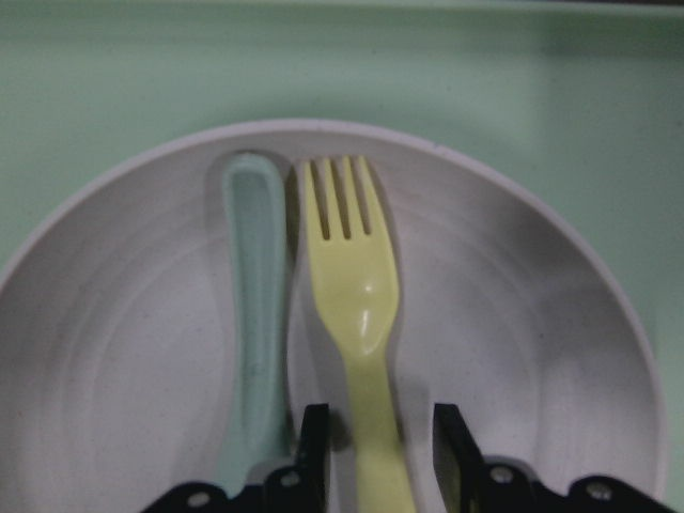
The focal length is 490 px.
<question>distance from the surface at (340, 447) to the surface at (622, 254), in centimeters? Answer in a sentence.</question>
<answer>The direct distance between the surface at (340, 447) and the surface at (622, 254) works out to 10.8 cm.</answer>
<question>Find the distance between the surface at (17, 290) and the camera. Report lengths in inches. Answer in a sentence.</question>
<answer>The estimated depth of the surface at (17, 290) from the camera is 5.1 in.</answer>
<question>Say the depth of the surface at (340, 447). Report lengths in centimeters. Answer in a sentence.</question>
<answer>In camera coordinates, the surface at (340, 447) has a depth of 15.8 cm.</answer>
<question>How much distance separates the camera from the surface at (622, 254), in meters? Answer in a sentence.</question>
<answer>The camera is separated from the surface at (622, 254) by 0.155 m.</answer>
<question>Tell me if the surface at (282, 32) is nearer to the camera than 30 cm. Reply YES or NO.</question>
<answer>YES</answer>
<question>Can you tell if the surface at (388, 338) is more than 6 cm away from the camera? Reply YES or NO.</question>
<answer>YES</answer>
